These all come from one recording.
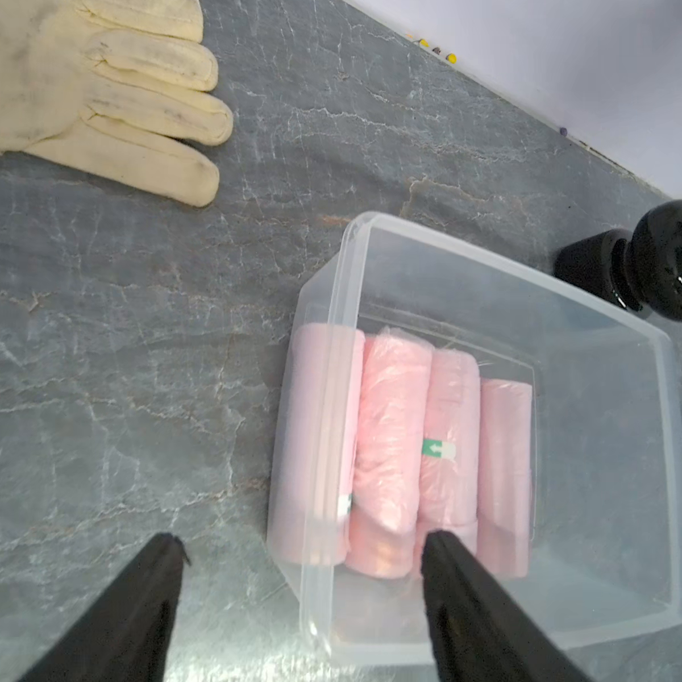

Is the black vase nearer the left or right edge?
right
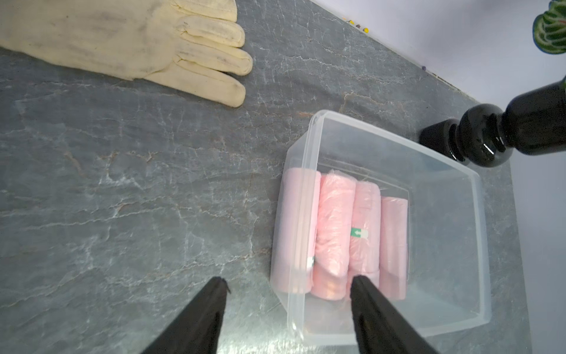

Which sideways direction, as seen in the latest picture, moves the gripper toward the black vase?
right
